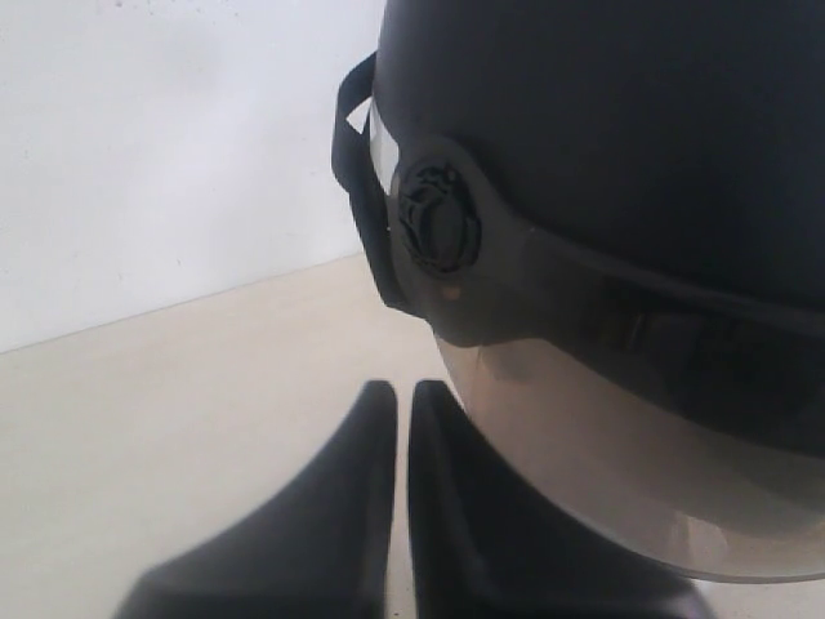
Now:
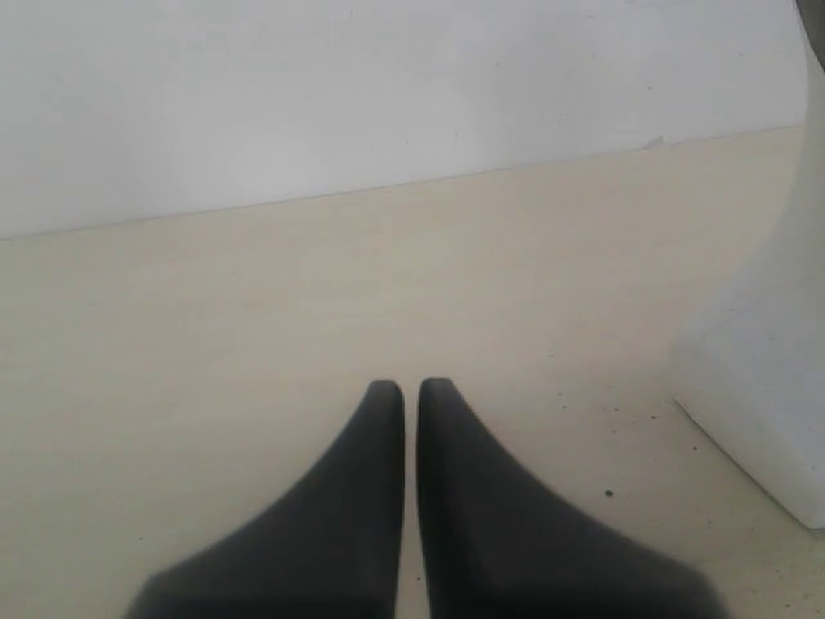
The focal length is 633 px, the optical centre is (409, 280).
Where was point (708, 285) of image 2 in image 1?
hidden
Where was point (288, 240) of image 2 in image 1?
out of view
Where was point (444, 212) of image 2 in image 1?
[168, 359]
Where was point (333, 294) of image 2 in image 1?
[39, 520]
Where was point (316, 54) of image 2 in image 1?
out of view
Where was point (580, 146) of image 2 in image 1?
[305, 255]
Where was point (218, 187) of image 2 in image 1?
out of view
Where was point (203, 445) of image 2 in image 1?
out of view
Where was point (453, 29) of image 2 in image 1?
[141, 167]
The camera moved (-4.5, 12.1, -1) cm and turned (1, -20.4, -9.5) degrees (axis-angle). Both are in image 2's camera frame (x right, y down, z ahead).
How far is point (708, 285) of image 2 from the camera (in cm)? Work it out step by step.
In image 1: hidden, so can't triangulate
Depth by eye ~ 44.6 cm
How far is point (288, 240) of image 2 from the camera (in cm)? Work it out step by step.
In image 1: out of view, so can't triangulate
Depth by eye ~ 56.3 cm
